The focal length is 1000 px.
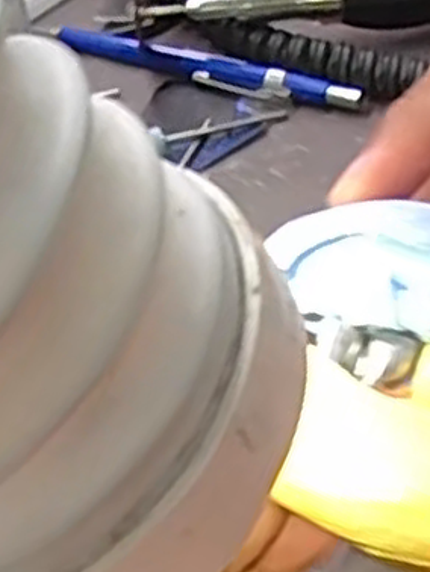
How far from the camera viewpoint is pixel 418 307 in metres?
0.166

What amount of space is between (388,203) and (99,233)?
89 millimetres

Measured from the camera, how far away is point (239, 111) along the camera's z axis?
1.096 ft

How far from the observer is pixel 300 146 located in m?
0.319

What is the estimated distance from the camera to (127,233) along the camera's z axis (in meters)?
0.098

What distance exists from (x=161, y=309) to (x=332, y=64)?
0.780 feet

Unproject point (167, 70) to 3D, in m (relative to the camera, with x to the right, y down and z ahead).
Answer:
(-0.017, -0.076, 0.349)

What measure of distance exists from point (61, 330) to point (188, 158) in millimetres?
235

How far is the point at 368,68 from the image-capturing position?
32.2 centimetres

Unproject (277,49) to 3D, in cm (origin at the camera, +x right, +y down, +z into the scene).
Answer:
(2.2, -8.1, 33.7)

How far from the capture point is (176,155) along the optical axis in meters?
0.320

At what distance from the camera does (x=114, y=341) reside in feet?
0.309

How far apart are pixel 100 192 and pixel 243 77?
0.804ft

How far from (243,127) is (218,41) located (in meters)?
0.044

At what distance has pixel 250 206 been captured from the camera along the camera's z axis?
1.003 ft

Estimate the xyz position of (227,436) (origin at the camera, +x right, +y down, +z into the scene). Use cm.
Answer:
(0.1, 1.6, 10.7)

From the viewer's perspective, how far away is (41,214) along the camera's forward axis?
8.9cm
